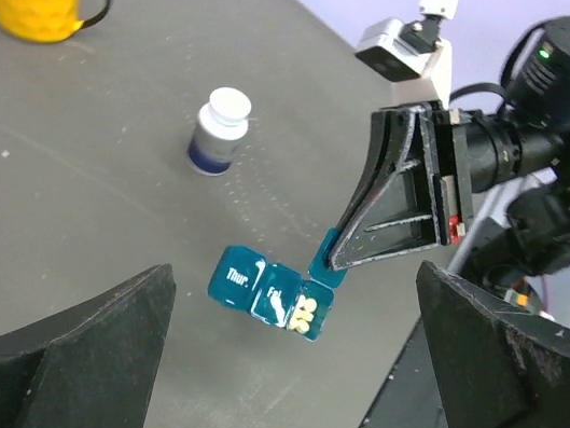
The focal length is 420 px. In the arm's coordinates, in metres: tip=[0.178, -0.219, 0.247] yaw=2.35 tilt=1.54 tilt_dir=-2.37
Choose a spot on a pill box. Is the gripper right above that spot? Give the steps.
Pill box: at (269, 294)
Going straight down, the gripper lands at: (177, 419)
Gap right in the picture ~ 0.031 m
Gap up in the picture ~ 0.057 m
Picture right, in the arm's axes = (cos(yaw), sin(yaw)) = (cos(2.35), sin(2.35)) = (-0.703, 0.711)
Picture up, in the arm's axes = (-sin(yaw), cos(yaw)) = (-0.711, -0.703)
Move = gap right * picture right + gap up * picture up = 0.031 * (-0.703, 0.711) + 0.057 * (-0.711, -0.703) = (-0.062, -0.018) m
Goal = tip + move = (0.178, -0.219) + (-0.062, -0.018) = (0.116, -0.237) m
Distance to move = sqrt((-0.062)**2 + (-0.018)**2) = 0.065 m
Lined up (within 0.02 m)? 0.065 >= 0.02, so no
